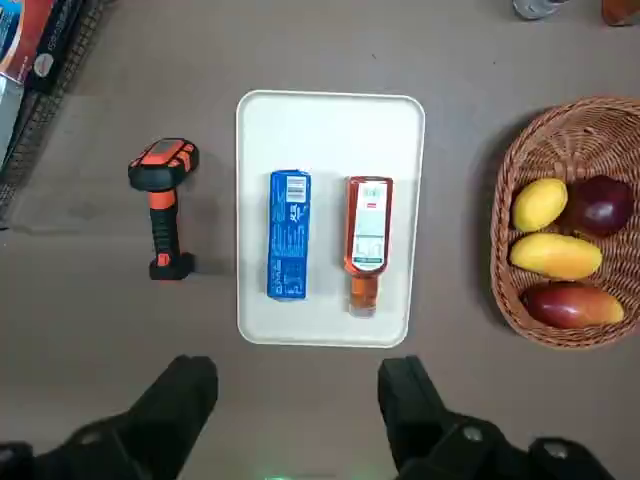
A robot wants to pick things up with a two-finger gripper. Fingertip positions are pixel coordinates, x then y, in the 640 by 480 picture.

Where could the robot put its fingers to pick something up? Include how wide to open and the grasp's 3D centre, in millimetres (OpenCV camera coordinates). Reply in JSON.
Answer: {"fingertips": [[138, 204], [193, 202]], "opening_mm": 74, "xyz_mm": [-208, -53, 510]}

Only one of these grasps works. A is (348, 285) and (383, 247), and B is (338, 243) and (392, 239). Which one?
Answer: B

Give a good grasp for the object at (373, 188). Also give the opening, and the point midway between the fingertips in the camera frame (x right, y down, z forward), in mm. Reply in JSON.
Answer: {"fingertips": [[338, 252], [392, 253]], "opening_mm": 78, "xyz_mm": [61, 13, 556]}

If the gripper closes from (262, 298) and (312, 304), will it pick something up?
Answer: No

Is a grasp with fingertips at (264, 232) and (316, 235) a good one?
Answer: Yes

